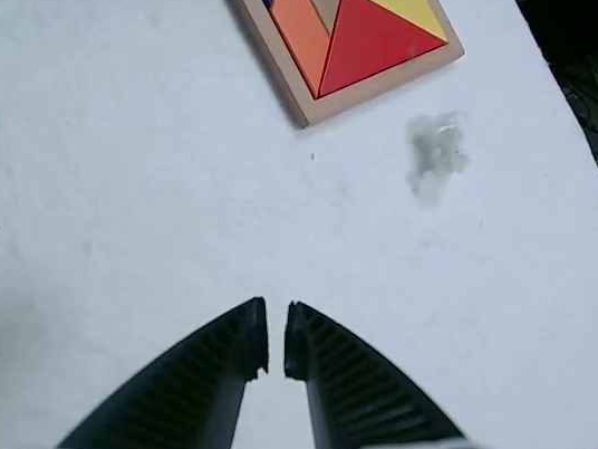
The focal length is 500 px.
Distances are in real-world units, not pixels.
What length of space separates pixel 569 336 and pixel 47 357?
296 mm

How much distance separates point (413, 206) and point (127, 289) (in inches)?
6.34

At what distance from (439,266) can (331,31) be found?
0.142m

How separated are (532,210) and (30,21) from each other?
0.299m

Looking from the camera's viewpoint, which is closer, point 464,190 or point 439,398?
point 439,398

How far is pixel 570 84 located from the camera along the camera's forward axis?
156.1cm

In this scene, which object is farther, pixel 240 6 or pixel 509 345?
pixel 509 345

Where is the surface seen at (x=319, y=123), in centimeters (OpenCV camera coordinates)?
(1.1, -5.4, 27.0)

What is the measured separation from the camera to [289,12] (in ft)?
0.871

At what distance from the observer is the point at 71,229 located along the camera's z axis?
207 millimetres

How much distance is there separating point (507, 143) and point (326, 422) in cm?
28.7

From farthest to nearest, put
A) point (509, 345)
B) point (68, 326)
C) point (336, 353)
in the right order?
point (509, 345) → point (68, 326) → point (336, 353)

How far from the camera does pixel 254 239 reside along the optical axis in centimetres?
24.1

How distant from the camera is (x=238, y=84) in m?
0.254

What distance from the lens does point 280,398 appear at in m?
0.229

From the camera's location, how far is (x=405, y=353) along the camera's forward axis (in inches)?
10.38

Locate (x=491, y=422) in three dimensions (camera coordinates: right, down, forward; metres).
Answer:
(0.107, 0.110, 0.277)

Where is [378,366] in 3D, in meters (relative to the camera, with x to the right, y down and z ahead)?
(0.017, 0.030, 0.105)

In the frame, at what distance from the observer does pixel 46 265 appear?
0.657 feet

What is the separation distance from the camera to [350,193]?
270 mm

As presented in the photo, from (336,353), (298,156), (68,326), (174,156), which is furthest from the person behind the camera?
(298,156)

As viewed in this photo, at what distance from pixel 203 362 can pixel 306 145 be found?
0.569ft
